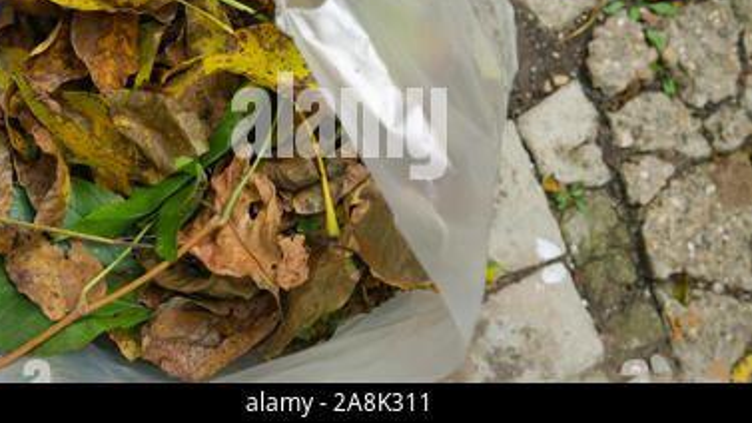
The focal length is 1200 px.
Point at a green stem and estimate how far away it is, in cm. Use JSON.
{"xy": [248, 174], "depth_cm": 55.8}
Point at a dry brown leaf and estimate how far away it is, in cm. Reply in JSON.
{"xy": [206, 334], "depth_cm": 58.1}
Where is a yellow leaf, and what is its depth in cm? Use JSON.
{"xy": [256, 56], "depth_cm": 55.7}
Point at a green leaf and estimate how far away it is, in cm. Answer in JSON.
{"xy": [8, 312], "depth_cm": 56.2}
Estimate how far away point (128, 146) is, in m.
0.570
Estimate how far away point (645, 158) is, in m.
0.741
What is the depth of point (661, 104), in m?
0.746
